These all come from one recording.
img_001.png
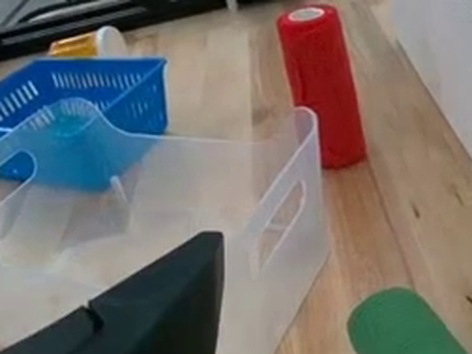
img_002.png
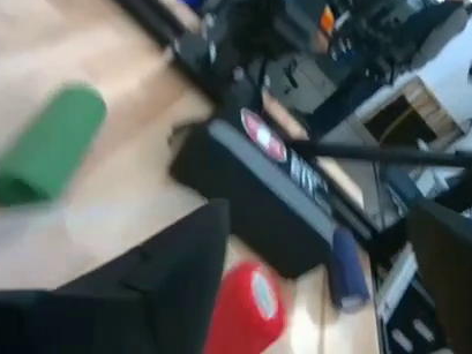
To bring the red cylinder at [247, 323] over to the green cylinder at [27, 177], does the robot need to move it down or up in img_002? up
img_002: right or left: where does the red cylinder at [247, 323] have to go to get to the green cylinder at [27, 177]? left
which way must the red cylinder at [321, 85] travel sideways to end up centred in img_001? left
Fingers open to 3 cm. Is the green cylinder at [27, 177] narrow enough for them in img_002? no
